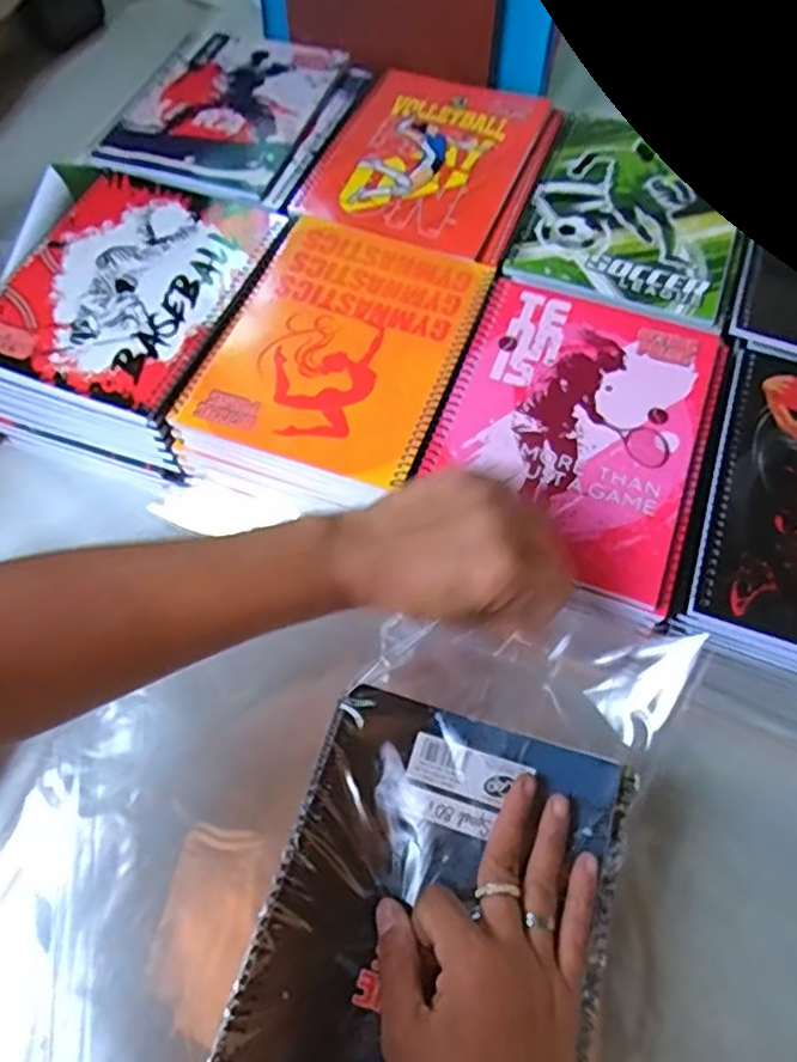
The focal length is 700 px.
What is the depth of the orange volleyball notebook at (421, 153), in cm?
55.2
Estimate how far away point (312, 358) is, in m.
0.459
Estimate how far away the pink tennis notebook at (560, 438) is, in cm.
42.3
